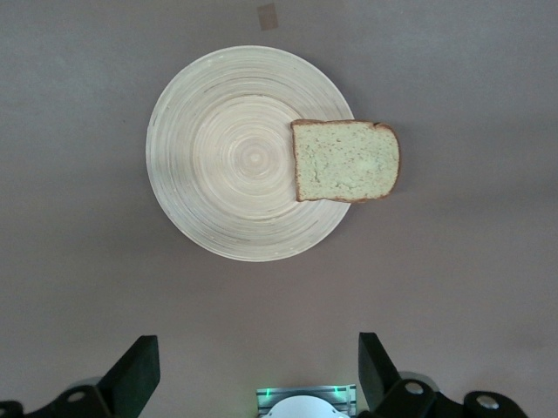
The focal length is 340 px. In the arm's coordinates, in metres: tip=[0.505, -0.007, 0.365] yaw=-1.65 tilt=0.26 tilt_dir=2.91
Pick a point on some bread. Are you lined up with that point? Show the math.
Bread: pixel (345, 158)
Spot straight below the gripper: (284, 171)
Offset right in the picture ≈ 0.085 m
Offset up in the picture ≈ 0.026 m
Picture right, in the arm's axes = (cos(yaw), sin(yaw)) = (cos(-1.65), sin(-1.65)) = (-0.079, -0.997)
Picture up, in the arm's axes = (-sin(yaw), cos(yaw)) = (0.997, -0.079)
Move = offset right × picture right + offset up × picture up = 0.085 × (-0.079, -0.997) + 0.026 × (0.997, -0.079) = (0.019, -0.087) m
Goal = tip + move = (0.505, -0.007) + (0.019, -0.087) = (0.524, -0.094) m
Length of the move = √(0.019² + (-0.087)²) = 0.089 m
Lined up (within 0.02 m)? 0.089 ≥ 0.02, so no
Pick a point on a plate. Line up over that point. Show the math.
Plate: pixel (220, 144)
Spot straight below the gripper: (284, 171)
Offset right in the picture ≈ -0.093 m
Offset up in the picture ≈ 0.042 m
Picture right, in the arm's axes = (cos(yaw), sin(yaw)) = (cos(-1.65), sin(-1.65)) = (-0.079, -0.997)
Picture up, in the arm's axes = (-sin(yaw), cos(yaw)) = (0.997, -0.079)
Move = offset right × picture right + offset up × picture up = -0.093 × (-0.079, -0.997) + 0.042 × (0.997, -0.079) = (0.049, 0.089) m
Goal = tip + move = (0.505, -0.007) + (0.049, 0.089) = (0.554, 0.082) m
Length of the move = √(0.049² + 0.089²) = 0.102 m
Lined up to begin with (within 0.02 m)? 0.102 ≥ 0.02, so no
